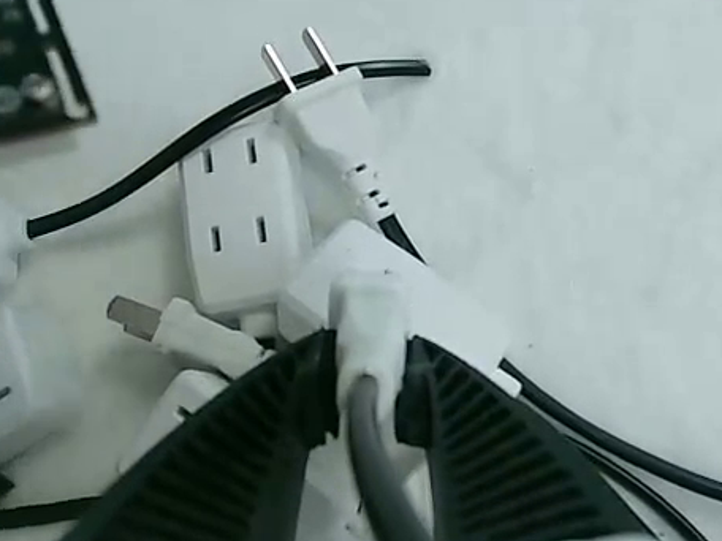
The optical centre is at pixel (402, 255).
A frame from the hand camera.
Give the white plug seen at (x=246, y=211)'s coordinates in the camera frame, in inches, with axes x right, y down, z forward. (-1.6, -0.4, 7.2)
